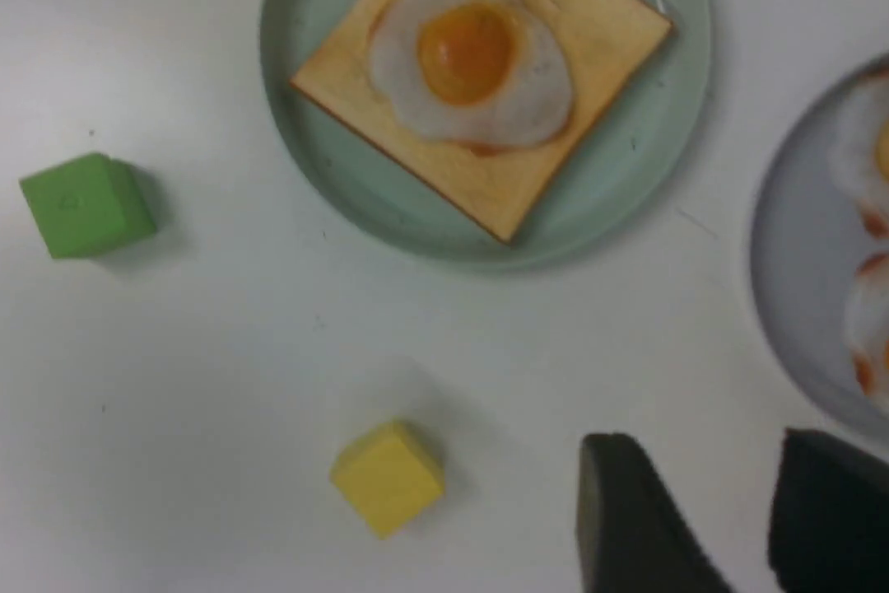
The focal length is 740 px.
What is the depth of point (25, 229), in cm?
33.5
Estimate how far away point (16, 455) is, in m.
0.342
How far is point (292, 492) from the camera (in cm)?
34.4
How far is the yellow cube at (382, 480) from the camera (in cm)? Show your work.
Real span ≈ 3.7 cm
Edges: (352, 505), (422, 448)
Span in the image = √((422 − 352)² + (505 − 448)²) = 90 px
Distance = focal length × real span / span in the image = 740 × 3.7 / 90 = 30.4 cm
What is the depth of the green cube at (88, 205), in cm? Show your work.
Real span ≈ 4.2 cm
Edges: (37, 226), (137, 187)
Span in the image = √((137 − 37)² + (226 − 187)²) = 107 px
Distance = focal length × real span / span in the image = 740 × 4.2 / 107 = 29.0 cm
